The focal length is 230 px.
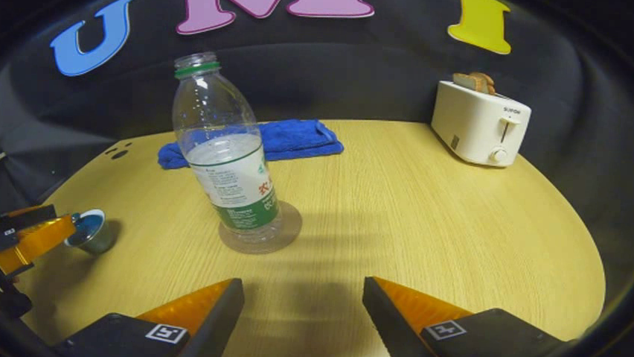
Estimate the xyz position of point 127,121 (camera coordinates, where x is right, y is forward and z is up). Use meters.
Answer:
(-0.520, 0.431, 0.216)

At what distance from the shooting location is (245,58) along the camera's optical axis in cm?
41.8

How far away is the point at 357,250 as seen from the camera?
0.685ft

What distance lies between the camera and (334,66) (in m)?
0.433

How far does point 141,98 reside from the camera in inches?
16.38

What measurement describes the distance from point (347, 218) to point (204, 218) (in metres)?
0.175

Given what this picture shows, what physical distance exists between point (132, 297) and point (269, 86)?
50.5 cm

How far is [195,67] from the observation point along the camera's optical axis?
112 millimetres

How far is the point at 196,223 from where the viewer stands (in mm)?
242

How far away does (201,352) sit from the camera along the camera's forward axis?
0.050 meters

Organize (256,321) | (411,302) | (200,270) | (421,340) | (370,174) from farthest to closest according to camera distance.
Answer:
(370,174)
(200,270)
(256,321)
(411,302)
(421,340)

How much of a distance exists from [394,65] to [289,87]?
24.6cm

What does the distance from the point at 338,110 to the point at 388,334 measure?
1.647 feet

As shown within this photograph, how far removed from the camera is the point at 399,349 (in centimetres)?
6.9

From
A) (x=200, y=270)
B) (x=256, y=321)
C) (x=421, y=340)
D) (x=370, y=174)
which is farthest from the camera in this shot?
(x=370, y=174)

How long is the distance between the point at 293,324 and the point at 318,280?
0.052 meters

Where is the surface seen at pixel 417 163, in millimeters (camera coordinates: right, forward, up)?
(170, 352, 34)

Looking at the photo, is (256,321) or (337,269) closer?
(256,321)

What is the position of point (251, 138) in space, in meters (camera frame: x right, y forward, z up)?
(-0.047, 0.157, 0.034)

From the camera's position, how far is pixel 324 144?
0.381m

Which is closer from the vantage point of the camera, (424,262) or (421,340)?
(421,340)

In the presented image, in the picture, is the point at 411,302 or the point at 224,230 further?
the point at 224,230

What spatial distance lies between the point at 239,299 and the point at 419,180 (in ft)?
0.957
